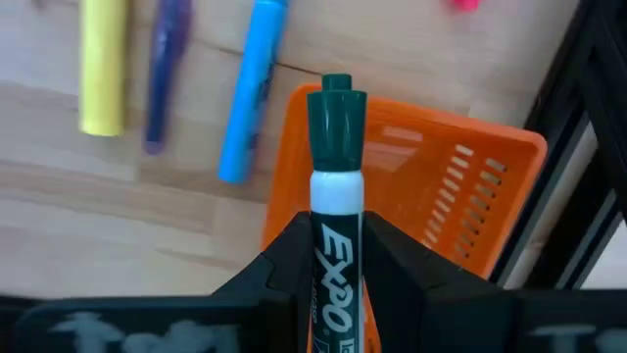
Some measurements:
the green-capped Expo marker at pixel column 334, row 196 camera depth:
0.086 meters
the blue marker at pixel column 253, row 93 camera depth:
0.168 meters
the orange tray at pixel column 460, row 176 camera depth:
0.193 meters
the spot at pixel column 195, row 254 camera depth:
0.214 meters
the spot at pixel column 41, row 331 camera depth:
0.035 meters
the spot at pixel column 180, row 70 camera depth:
0.172 meters
